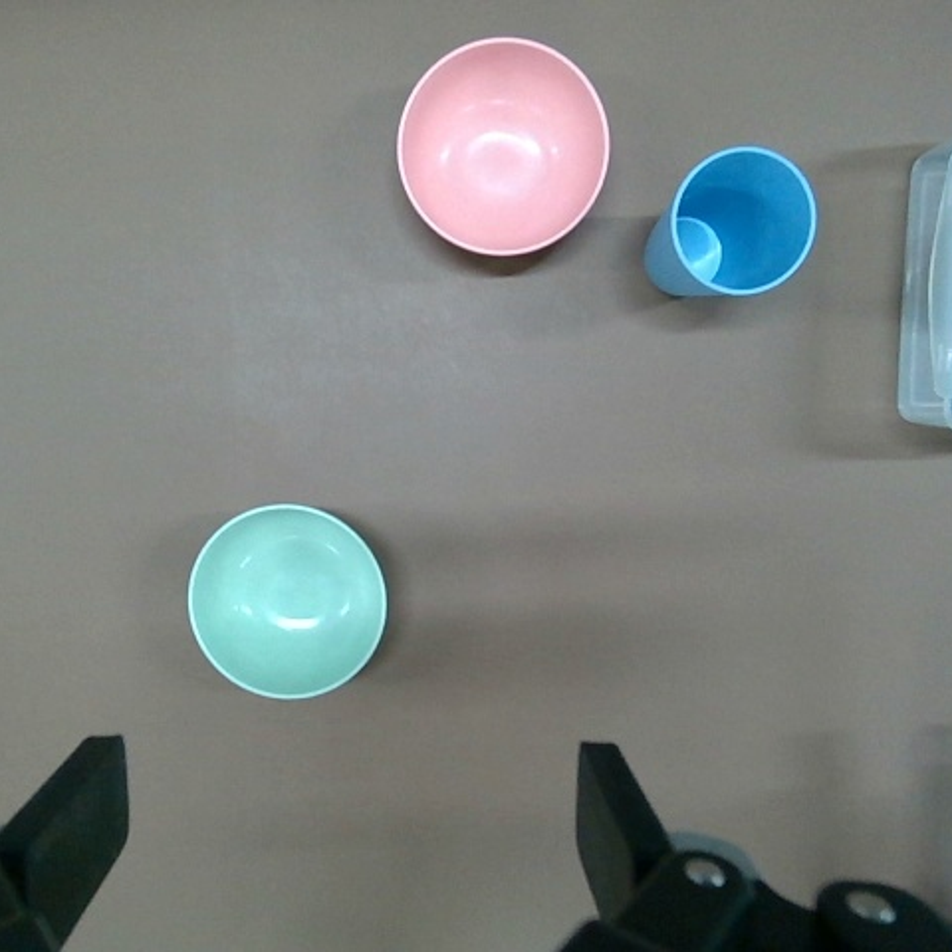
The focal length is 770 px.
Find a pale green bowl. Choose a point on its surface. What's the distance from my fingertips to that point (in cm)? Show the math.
Where the fingertips would meet: pixel (359, 758), depth ≈ 16.4 cm
Pale green bowl: pixel (286, 601), depth ≈ 57.3 cm
Ahead = object depth - fingertip depth = 57.3 - 16.4 = 40.9 cm
Right of the fingertips ≈ -8.1 cm
Down from the fingertips ≈ 3.2 cm
Straight-line distance = √(ahead² + right² + down²) = √(40.9² + (-8.1)² + 3.2²) = 41.8 cm
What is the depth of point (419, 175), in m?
0.516
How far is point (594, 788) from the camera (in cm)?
13.1
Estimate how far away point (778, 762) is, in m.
0.579
